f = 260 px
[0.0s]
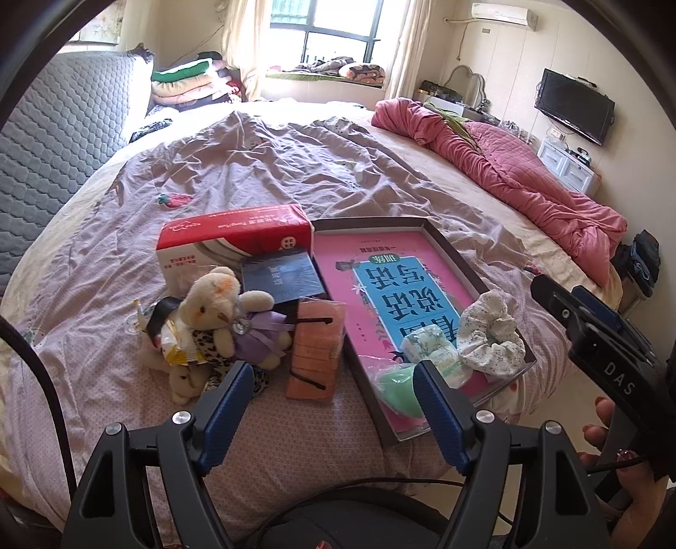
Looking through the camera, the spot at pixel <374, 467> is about 20.0 centimetres away.
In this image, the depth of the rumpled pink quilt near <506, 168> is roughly 70.1 centimetres.
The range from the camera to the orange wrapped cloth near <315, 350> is 22.3 centimetres.
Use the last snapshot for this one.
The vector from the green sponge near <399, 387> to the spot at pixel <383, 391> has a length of 1.5 centimetres.
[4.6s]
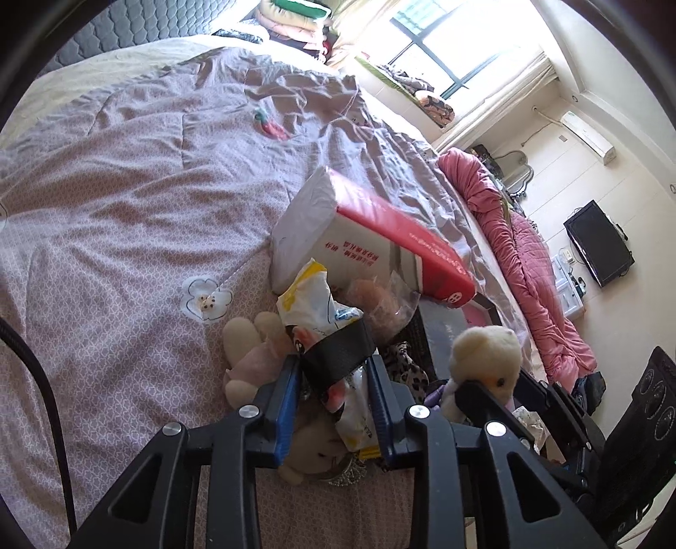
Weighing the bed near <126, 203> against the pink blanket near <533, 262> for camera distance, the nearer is the bed.
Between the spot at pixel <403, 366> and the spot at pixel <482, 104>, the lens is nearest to the spot at pixel <403, 366>.
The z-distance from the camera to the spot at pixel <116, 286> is 10.6 centimetres.
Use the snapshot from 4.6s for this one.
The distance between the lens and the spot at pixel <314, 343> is 11.2 centimetres.
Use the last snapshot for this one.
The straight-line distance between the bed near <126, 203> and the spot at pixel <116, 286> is 7.1 centimetres.
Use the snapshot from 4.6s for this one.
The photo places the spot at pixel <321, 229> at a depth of 15.0 centimetres.
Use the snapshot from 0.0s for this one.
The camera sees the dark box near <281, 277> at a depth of 24.6 centimetres.
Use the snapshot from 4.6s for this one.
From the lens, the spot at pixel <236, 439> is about 6.3 centimetres away.
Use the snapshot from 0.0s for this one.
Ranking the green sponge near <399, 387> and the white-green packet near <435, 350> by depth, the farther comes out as the white-green packet.
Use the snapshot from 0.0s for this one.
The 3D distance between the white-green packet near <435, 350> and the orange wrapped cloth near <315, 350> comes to 12.5 centimetres.
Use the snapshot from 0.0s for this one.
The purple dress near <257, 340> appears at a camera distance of 20.3 centimetres.
